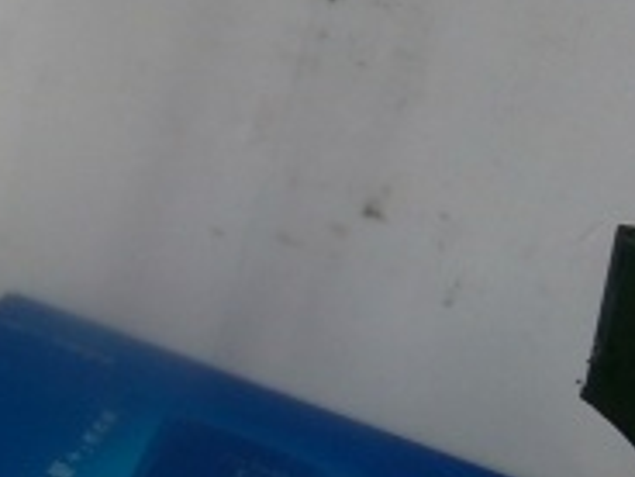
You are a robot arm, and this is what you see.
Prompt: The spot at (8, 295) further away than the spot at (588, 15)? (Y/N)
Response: Y

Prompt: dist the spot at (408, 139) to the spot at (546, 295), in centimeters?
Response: 7.2 cm

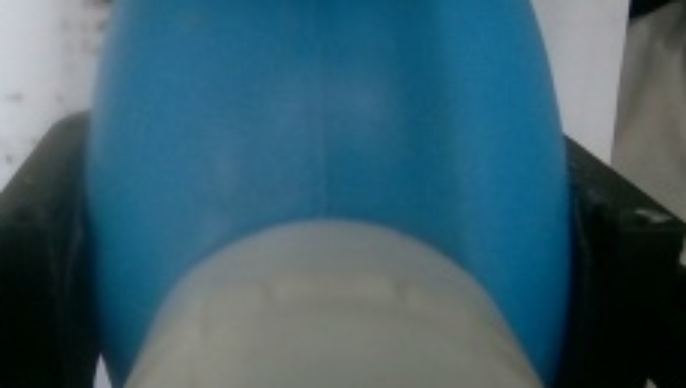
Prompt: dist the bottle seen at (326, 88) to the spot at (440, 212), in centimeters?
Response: 1.7 cm

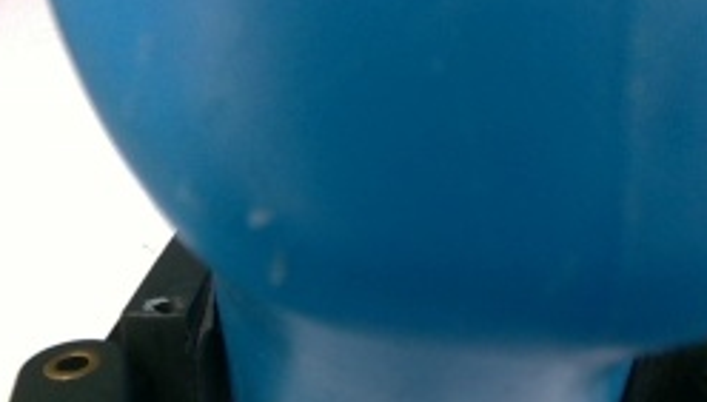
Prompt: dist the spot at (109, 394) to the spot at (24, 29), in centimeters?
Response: 31.3 cm

